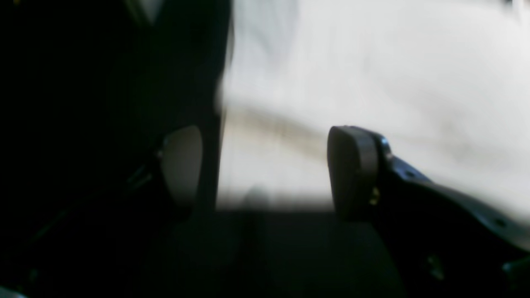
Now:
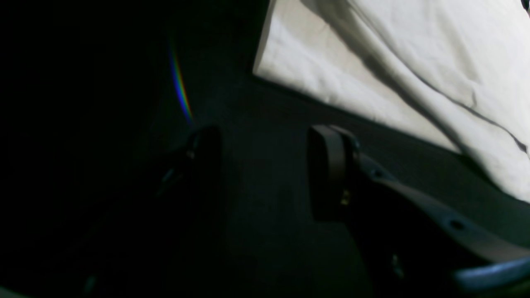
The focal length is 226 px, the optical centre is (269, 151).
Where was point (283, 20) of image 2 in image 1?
[239, 153]
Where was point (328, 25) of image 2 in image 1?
[281, 141]
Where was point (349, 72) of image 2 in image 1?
[312, 178]
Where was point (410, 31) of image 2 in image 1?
[367, 114]
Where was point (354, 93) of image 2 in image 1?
[321, 196]
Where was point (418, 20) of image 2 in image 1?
[373, 99]
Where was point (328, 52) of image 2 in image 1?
[286, 167]
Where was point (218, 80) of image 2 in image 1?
[193, 227]
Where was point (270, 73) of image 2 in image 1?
[236, 205]
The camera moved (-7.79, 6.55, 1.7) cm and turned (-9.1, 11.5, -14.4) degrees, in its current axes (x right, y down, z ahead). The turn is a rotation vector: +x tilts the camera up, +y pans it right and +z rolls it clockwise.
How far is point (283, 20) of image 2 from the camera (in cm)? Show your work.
In image 1: (239, 153)
Lens distortion: small
Without the rotation = (239, 153) rotated by (9.1, -11.5, 14.4) degrees = (196, 102)
Disparity in x = 196 - 283 = -87 px
Pixels from centre = 196 - 269 = -73 px
Depth = (focal length * move right - pixels from centre * move ahead) / disparity = (226 * (-7.79) - (-73) * 1.7) / (-87) = (-1760.54 - (-124.1)) / (-87) = -1636.44 / (-87) = 18.8 cm
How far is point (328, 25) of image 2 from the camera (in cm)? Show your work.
In image 1: (281, 141)
Lens distortion: small
Without the rotation = (281, 141) rotated by (9.1, -11.5, 14.4) degrees = (242, 102)
Disparity in x = 242 - 328 = -86 px
Pixels from centre = 242 - 269 = -27 px
Depth = (focal length * move right - pixels from centre * move ahead) / disparity = (226 * (-7.79) - (-27) * 1.7) / (-86) = (-1760.54 - (-45.9)) / (-86) = -1714.64 / (-86) = 19.9 cm
